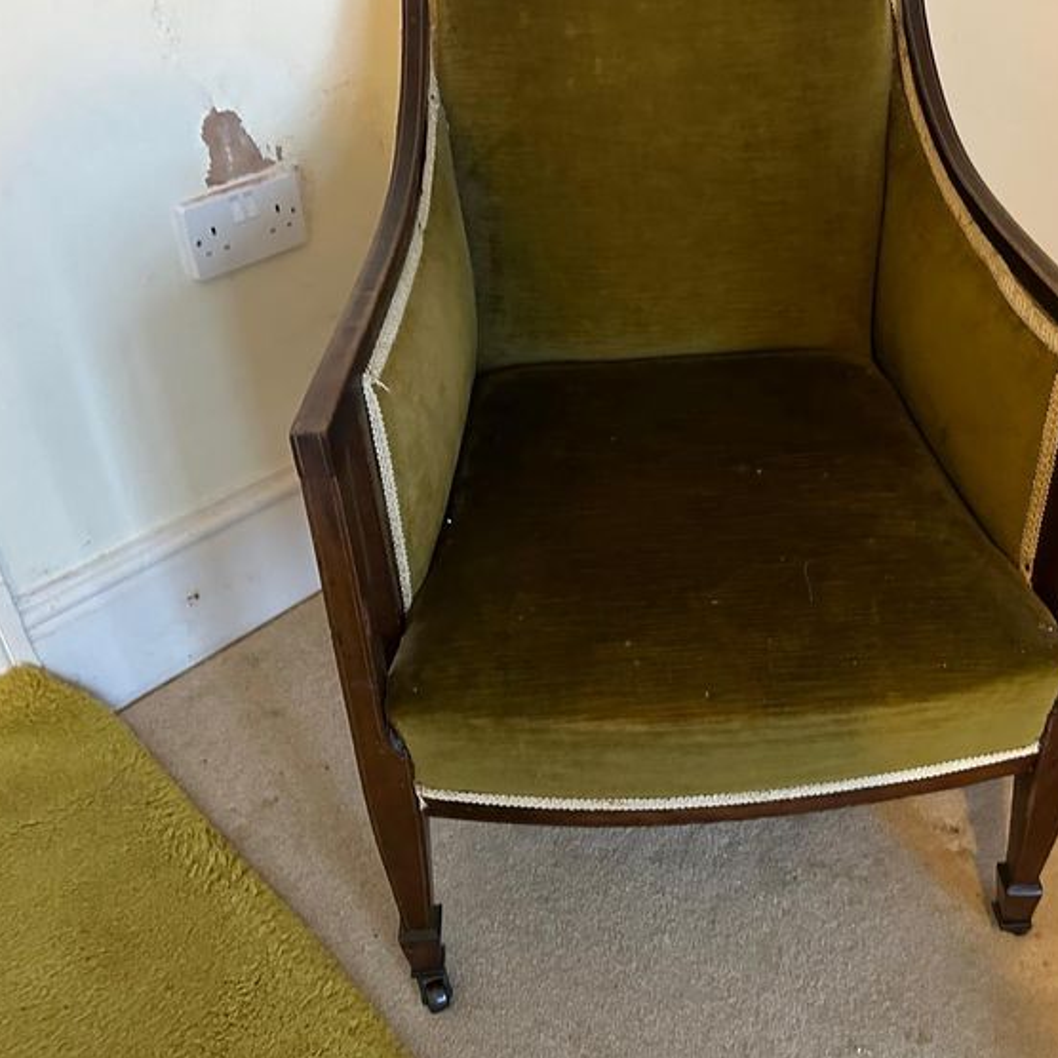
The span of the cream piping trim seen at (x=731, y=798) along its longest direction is 0.50m.
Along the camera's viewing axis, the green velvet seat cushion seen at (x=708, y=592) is 1.44m out.
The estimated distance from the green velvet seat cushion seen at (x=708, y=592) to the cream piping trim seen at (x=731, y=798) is 0.17m.
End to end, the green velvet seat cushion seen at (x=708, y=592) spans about 0.50m.
